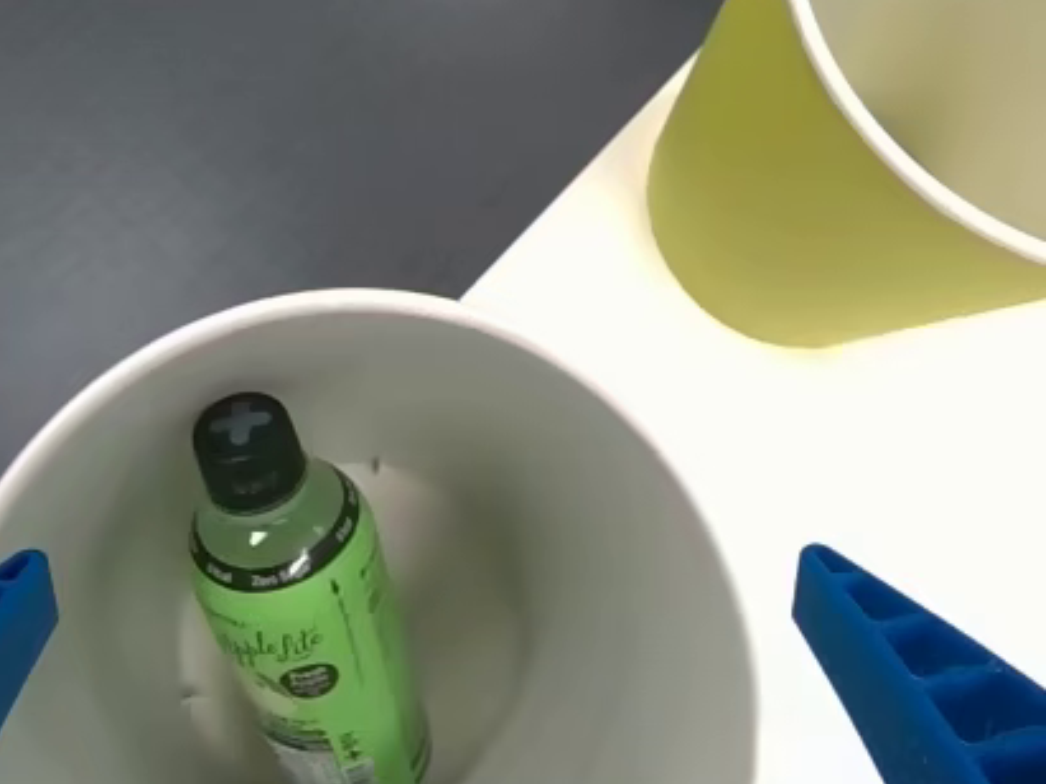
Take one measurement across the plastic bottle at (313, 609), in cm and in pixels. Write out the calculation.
True span ≈ 6.1 cm
Edges: (215, 635), (393, 590)
Apparent span = √((393 − 215)² + (635 − 590)²) = 184 px
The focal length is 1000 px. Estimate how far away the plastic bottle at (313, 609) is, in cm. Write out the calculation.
Depth = focal length × true span / apparent span = 1000 × 6.1 / 184 = 33.2 cm
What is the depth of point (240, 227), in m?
1.300
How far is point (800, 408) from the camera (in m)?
0.510
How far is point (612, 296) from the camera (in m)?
0.516
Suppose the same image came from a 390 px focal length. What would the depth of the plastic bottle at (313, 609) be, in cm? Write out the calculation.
Depth = focal length × true span / apparent span = 390 × 6.1 / 184 = 12.9 cm
